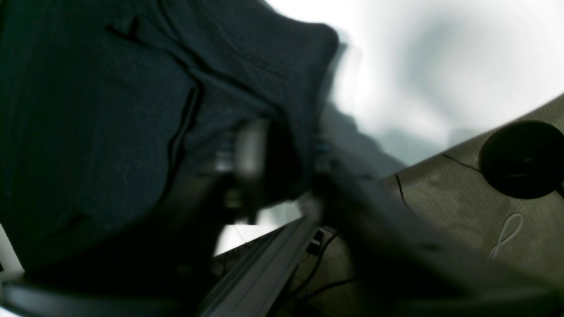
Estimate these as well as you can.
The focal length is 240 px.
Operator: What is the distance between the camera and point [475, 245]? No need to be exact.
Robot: 75 centimeters
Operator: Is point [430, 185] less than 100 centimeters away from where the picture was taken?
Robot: yep
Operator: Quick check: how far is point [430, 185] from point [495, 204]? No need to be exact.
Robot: 18 centimeters
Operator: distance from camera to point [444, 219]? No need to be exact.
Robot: 76 centimeters
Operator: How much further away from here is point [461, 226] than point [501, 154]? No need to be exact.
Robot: 10 centimeters
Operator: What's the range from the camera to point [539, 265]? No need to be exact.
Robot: 69 centimeters
